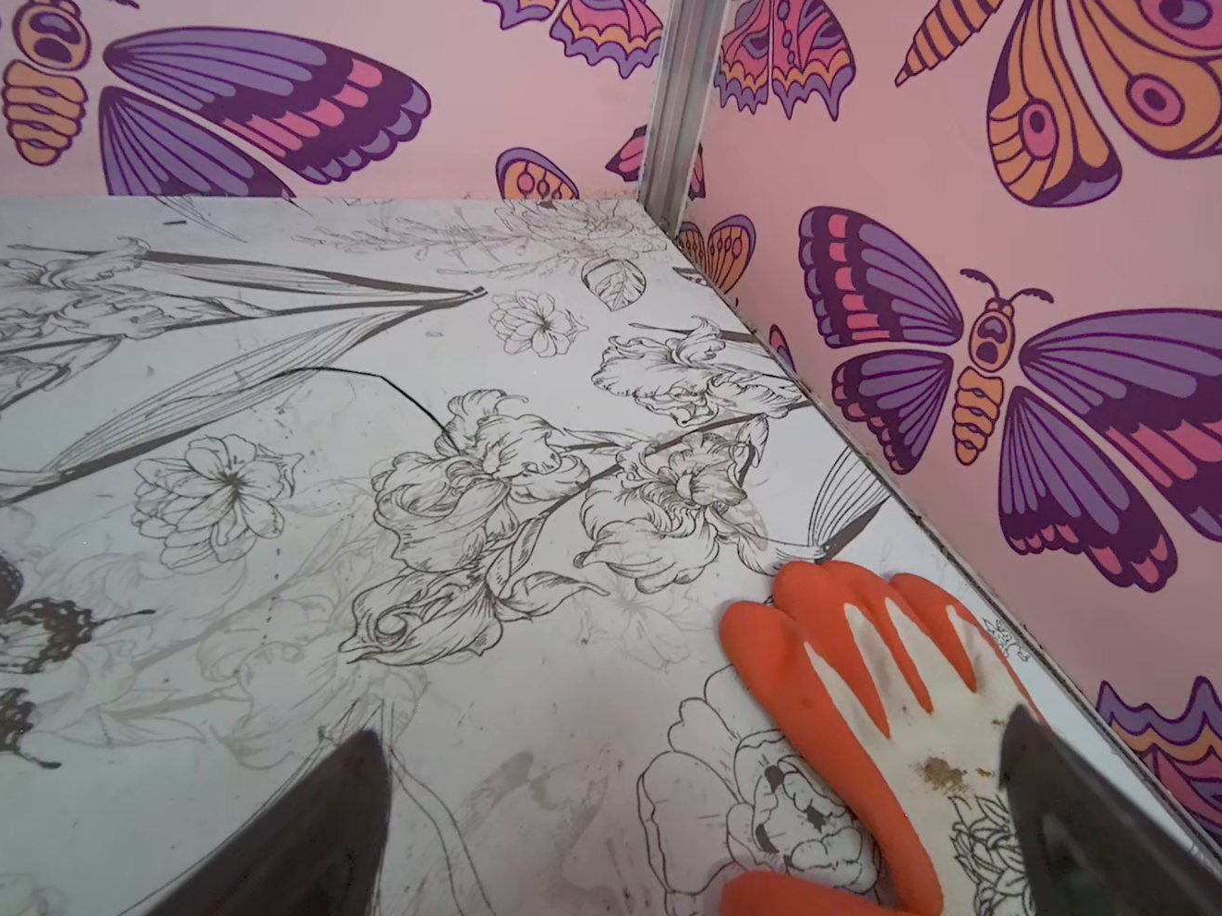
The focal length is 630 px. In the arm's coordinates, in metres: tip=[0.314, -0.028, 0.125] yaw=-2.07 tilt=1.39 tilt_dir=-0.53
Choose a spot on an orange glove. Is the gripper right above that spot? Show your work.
Orange glove: at (880, 730)
Spot straight below the gripper: below the image
Offset right in the image ≈ 0.087 m
Offset up in the image ≈ 0.062 m
Image right, in the arm's axes = (cos(yaw), sin(yaw)) = (cos(-2.07), sin(-2.07)) = (-0.479, -0.878)
Image up, in the arm's axes = (-sin(yaw), cos(yaw)) = (0.878, -0.479)
Move = offset right · image right + offset up · image up = 0.087 · (-0.479, -0.878) + 0.062 · (0.878, -0.479) = (0.013, -0.106) m
New position = tip + move = (0.314, -0.028) + (0.013, -0.106) = (0.327, -0.134) m
Length of the move = √(0.013² + (-0.106)²) = 0.107 m
Lined up (within 0.02 m)? 0.107 ≥ 0.02, so no
